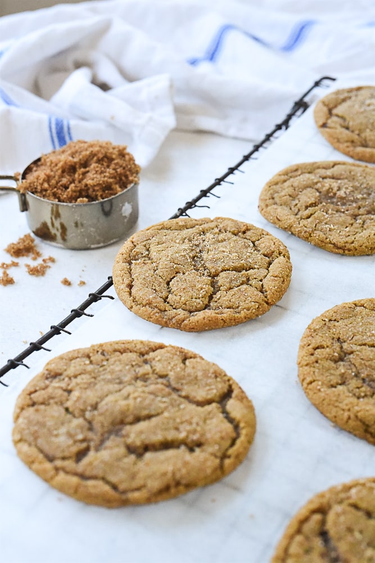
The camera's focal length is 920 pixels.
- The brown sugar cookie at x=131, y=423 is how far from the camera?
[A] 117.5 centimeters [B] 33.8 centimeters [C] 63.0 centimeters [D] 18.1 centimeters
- B
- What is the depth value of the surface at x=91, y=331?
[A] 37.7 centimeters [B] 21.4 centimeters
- A
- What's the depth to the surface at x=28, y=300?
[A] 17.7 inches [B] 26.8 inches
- A
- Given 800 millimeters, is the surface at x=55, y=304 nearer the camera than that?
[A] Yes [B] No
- A
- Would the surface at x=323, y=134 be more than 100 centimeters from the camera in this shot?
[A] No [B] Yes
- A
